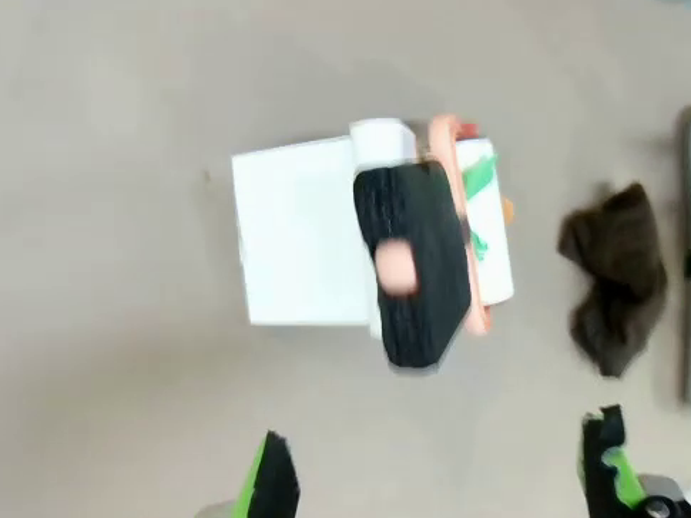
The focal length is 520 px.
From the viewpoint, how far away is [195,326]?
304mm

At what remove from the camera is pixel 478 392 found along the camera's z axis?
37.6 centimetres

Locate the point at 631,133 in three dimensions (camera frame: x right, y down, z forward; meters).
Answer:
(0.263, -0.119, 0.419)

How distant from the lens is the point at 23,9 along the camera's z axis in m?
0.251

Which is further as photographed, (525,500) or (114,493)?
(525,500)

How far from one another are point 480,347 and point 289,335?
0.146 metres

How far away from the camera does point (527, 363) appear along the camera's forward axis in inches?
15.40

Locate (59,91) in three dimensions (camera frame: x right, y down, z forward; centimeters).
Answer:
(-17.2, -9.9, 26.6)

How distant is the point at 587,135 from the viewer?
39.9 centimetres

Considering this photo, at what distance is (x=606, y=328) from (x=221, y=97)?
0.341m

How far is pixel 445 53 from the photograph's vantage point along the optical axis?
0.349m

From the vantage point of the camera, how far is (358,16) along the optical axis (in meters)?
0.325

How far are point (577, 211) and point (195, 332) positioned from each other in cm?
31.1

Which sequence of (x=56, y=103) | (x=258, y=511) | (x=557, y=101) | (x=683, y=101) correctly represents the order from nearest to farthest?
(x=258, y=511)
(x=56, y=103)
(x=557, y=101)
(x=683, y=101)

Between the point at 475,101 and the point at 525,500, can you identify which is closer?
the point at 475,101

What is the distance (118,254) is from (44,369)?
0.086 m

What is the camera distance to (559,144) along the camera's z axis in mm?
389

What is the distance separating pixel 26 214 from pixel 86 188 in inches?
1.60

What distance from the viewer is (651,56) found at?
0.427 metres

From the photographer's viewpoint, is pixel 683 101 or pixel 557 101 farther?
pixel 683 101

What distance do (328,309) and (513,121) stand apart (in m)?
0.211

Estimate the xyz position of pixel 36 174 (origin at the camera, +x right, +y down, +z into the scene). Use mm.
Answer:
(-183, -50, 266)

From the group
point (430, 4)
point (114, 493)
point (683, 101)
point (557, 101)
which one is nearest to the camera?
point (114, 493)
